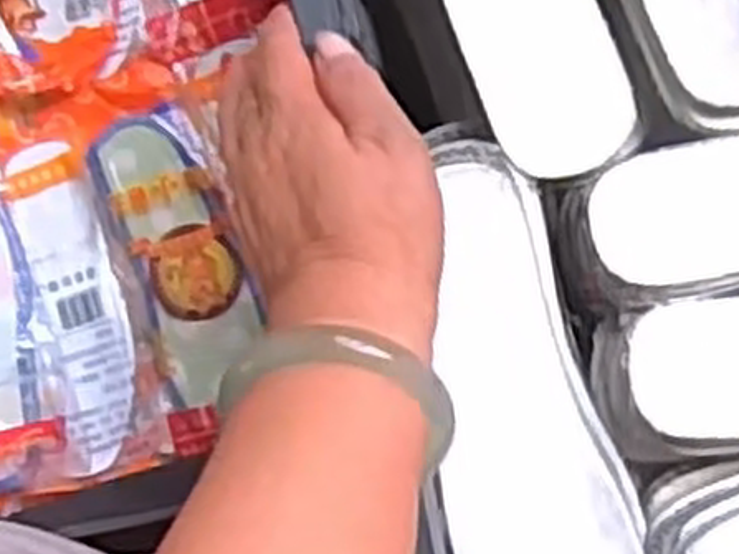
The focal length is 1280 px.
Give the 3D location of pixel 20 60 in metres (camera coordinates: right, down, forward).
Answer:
(-0.195, -0.121, 0.713)

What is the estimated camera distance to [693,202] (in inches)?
19.99

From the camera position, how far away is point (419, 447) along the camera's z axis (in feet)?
1.27

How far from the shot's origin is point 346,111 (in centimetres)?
42.5

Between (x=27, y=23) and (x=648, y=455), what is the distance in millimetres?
419

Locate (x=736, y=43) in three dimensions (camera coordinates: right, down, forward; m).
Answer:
(0.145, -0.092, 0.504)

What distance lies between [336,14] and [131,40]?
264 millimetres

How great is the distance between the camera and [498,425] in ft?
1.63

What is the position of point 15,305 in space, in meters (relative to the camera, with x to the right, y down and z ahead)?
(-0.191, 0.015, 0.690)

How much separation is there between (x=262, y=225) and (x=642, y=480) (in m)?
0.22

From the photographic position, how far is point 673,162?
509 millimetres

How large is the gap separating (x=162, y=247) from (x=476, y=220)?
0.23 metres

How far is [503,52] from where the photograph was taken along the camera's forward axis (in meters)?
0.52

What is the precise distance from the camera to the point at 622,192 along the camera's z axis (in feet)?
1.66

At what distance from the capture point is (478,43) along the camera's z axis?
522 millimetres

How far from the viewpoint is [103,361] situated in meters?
0.69
